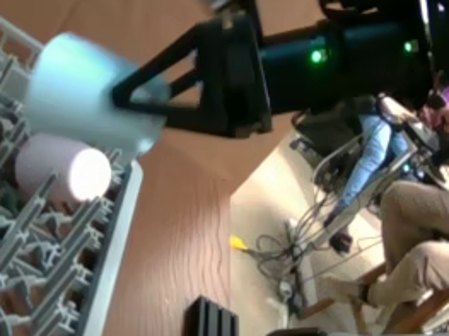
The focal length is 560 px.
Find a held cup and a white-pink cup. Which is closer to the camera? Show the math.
Held cup: pixel (82, 87), depth: about 38.8 cm
White-pink cup: pixel (67, 171), depth: about 55.6 cm
Compare the depths: 38.8 < 55.6
Closer to the camera: held cup
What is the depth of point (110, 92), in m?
0.38
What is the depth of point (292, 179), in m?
4.09
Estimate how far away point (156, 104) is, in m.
0.36
